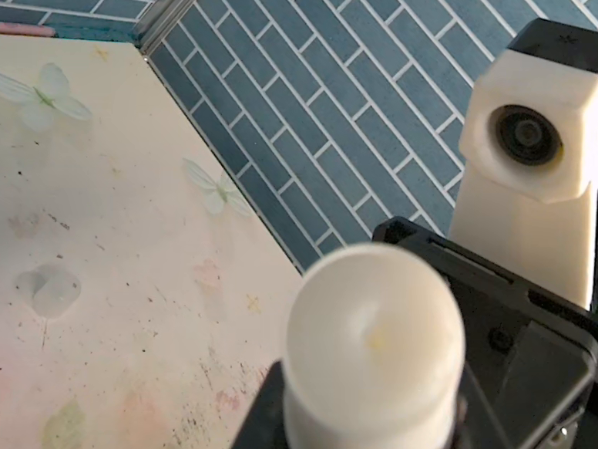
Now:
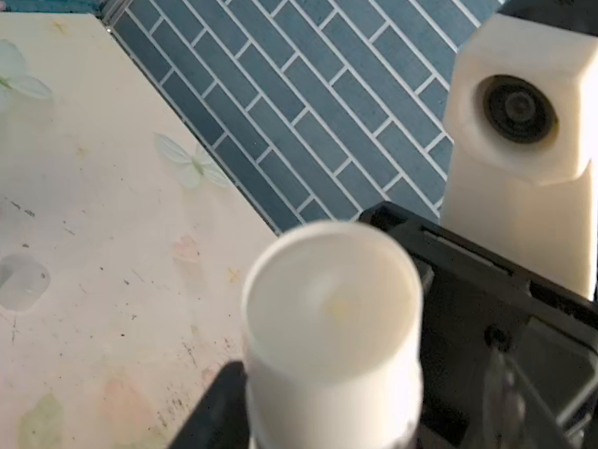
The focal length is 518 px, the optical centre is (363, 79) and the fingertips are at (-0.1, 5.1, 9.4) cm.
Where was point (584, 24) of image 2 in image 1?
[585, 61]
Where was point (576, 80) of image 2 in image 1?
[579, 111]
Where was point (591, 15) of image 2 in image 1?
[591, 52]
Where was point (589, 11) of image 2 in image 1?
[590, 49]
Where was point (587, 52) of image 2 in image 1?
[588, 86]
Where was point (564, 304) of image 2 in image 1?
[562, 311]
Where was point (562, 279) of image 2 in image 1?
[561, 290]
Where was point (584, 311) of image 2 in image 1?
[580, 318]
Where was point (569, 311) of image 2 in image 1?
[566, 317]
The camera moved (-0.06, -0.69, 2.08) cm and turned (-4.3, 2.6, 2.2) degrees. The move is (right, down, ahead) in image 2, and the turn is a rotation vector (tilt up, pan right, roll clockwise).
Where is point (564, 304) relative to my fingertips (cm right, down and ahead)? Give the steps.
Match in image 1: (562, 311)
Lens distortion: small
Without the rotation = (562, 311) rotated by (4.3, -2.6, -2.2) degrees = (538, 256)
Disparity in y = 256 - 304 = -48 px
Pixels from centre = 256 - 79 = 177 px
Depth = (focal length * move down - pixels from centre * move ahead) / disparity = (518 * (-0.69) - 177 * 2.08) / (-48) = (-357.42 - 368.16) / (-48) = -725.58 / (-48) = 15.1 cm
Right of the camera: about 5.9 cm
Down from the camera: about 6.1 cm
Offset = (right, down, depth) - fingertips = (5.9, 6.1, 15.1) - (-0.1, 5.1, 9.4) = (6.0, 1.0, 5.7) cm
If I closed now, would that point be between the fingertips? no
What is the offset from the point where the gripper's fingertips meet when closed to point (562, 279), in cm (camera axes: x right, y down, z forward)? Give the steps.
Match in image 1: (561, 290)
Lens distortion: small
Without the rotation = (561, 290) rotated by (4.3, -2.6, -2.2) degrees = (537, 236)
Disparity in y = 236 - 279 = -43 px
Pixels from centre = 236 - 79 = 157 px
Depth = (focal length * move down - pixels from centre * move ahead) / disparity = (518 * (-0.69) - 157 * 2.08) / (-43) = (-357.42 - 326.56) / (-43) = -683.98 / (-43) = 15.9 cm
Right of the camera: about 6.1 cm
Down from the camera: about 5.7 cm
Offset = (right, down, depth) - fingertips = (6.1, 5.7, 15.9) - (-0.1, 5.1, 9.4) = (6.2, 0.6, 6.5) cm
If I closed now, would that point be between the fingertips? no
